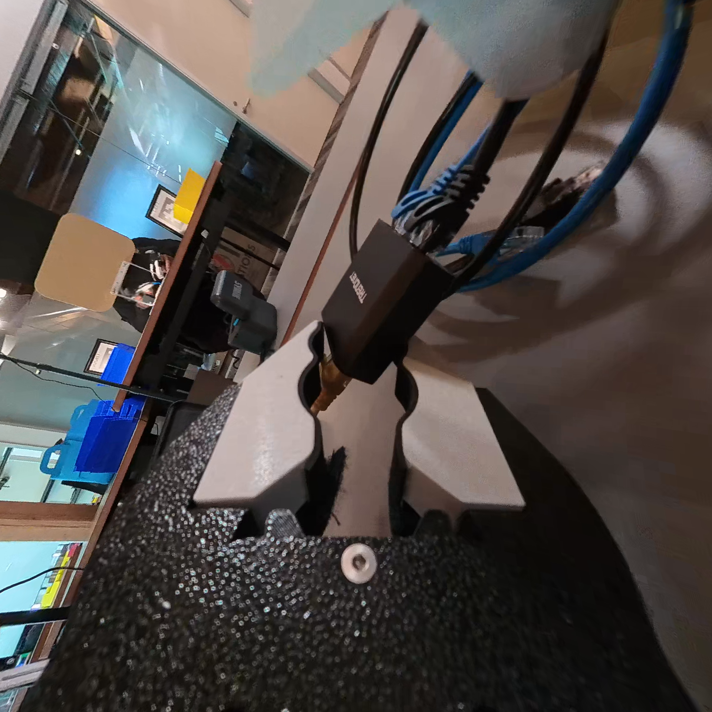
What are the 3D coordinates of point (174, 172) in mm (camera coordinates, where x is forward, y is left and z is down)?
(3083, 1873, -1892)

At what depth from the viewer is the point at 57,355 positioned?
2.905 meters

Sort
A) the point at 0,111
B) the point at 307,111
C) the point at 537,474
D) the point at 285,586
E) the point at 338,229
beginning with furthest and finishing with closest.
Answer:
the point at 307,111
the point at 0,111
the point at 338,229
the point at 537,474
the point at 285,586

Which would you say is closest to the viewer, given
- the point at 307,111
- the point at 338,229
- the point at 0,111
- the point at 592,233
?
the point at 592,233

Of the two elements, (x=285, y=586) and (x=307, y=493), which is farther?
(x=307, y=493)

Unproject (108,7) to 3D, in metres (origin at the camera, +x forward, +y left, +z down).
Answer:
(2.610, 2.159, -3.040)

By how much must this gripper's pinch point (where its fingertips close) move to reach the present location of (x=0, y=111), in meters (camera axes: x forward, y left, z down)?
(2.250, 2.862, -1.954)

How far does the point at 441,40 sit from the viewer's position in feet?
0.976

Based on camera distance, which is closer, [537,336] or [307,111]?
[537,336]

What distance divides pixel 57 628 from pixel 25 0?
14.328 ft

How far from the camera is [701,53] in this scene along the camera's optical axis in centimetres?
11.1

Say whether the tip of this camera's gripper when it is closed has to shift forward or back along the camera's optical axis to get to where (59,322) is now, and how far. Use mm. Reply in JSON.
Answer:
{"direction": "forward", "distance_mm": 2711}

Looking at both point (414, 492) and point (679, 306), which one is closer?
point (414, 492)

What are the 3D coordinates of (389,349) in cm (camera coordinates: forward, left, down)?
(11.2, -1.2, -0.2)

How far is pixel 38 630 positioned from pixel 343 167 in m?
5.394

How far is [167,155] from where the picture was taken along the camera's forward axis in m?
3.027

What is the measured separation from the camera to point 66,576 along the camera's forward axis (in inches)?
68.76

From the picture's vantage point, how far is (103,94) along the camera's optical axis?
2.728 m

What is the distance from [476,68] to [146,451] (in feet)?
5.966

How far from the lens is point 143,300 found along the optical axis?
1.359 meters

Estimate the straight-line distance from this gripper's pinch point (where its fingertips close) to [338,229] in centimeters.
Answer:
23.9

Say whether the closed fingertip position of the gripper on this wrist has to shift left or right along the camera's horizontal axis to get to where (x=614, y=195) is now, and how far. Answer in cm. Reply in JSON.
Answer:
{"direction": "right", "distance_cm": 10.2}

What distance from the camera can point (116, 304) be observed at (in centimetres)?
146.4

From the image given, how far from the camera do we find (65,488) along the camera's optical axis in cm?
322.8

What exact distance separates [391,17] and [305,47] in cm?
64.4
